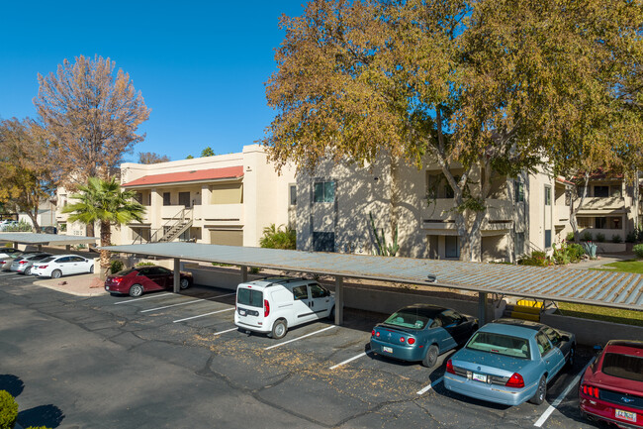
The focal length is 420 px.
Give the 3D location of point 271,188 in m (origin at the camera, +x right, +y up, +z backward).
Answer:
(-4.04, 2.08, -33.66)

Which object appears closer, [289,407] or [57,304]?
[289,407]

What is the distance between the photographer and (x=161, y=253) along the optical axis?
19828 millimetres

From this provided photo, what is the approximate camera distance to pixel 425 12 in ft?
61.4

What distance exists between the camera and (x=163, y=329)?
49.3 feet

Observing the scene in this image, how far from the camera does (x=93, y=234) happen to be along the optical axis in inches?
1636

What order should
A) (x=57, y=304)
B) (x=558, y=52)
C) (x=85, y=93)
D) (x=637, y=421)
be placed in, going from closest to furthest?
(x=637, y=421)
(x=558, y=52)
(x=57, y=304)
(x=85, y=93)

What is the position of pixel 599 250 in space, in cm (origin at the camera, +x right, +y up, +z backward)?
(2768, -354, -4138)

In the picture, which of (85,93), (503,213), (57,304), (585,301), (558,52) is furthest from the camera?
(85,93)

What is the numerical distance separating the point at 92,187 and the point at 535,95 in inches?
934

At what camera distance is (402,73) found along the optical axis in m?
17.6

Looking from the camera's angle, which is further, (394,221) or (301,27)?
(394,221)

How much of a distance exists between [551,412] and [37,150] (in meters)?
47.4

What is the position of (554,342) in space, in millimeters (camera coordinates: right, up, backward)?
(5646, -3093, -10086)

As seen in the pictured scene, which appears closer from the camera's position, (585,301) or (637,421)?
(637,421)

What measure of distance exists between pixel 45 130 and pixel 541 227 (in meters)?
44.4

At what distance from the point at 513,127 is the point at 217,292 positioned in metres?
16.4

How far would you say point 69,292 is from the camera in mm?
22141

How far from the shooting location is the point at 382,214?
27094 mm

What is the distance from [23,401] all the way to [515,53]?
18615mm

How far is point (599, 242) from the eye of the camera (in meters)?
42.5

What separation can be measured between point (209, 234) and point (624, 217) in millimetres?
41772

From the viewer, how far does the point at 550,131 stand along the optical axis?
15797 millimetres
